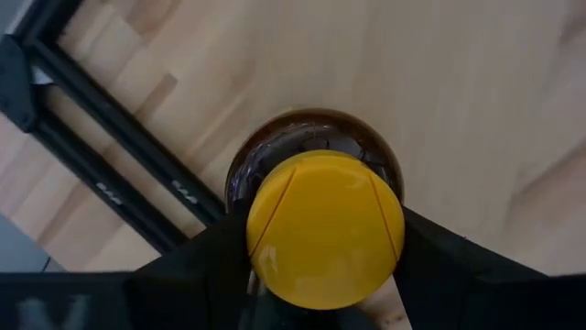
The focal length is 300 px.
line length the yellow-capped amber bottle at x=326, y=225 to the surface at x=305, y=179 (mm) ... 14
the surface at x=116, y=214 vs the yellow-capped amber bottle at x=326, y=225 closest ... yellow-capped amber bottle at x=326, y=225
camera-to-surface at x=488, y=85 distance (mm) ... 198
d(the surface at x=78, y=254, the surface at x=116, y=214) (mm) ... 71
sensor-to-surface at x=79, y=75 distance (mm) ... 259
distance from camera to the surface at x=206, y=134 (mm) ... 272
